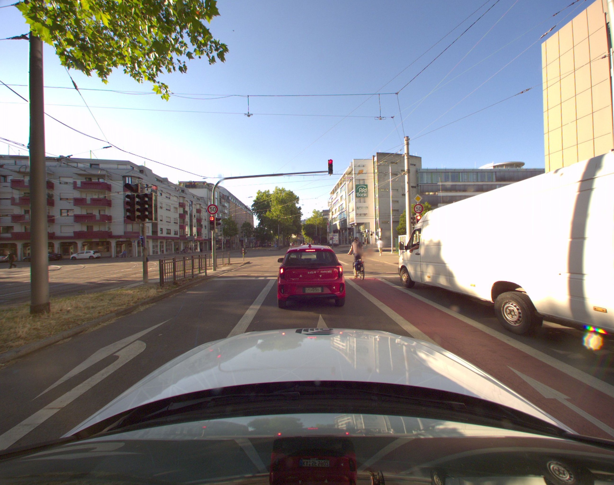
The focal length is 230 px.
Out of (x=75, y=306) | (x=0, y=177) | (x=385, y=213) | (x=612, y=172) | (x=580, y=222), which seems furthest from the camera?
(x=385, y=213)

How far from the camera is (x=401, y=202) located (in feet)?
207

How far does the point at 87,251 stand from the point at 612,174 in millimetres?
54188

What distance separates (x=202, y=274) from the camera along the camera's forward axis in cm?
1164

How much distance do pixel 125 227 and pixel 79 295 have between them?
1670 inches

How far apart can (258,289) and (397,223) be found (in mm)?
60737

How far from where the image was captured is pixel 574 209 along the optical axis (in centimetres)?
303

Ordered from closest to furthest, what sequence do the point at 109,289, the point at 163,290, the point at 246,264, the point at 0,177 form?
the point at 163,290 → the point at 109,289 → the point at 246,264 → the point at 0,177

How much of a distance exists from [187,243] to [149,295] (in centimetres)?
6332

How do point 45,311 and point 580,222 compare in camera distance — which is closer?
point 580,222

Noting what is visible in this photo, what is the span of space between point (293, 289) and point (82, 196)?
53244 mm

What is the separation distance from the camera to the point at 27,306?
225 inches

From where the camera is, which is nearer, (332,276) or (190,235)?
(332,276)

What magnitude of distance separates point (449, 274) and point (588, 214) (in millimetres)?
2870

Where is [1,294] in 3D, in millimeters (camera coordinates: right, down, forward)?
(-11670, 1968, 8658)

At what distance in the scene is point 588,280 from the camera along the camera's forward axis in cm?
282

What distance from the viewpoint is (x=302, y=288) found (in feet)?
16.6

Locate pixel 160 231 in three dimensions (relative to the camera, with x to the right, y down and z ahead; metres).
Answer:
(-32.93, -2.12, 50.30)

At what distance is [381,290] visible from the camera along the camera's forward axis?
7.25 m

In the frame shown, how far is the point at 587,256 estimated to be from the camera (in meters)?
2.85

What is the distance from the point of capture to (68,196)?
1560 inches

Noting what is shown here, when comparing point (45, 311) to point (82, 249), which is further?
point (82, 249)

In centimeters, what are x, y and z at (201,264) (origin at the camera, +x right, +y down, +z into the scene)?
(-508, 107, 1063)
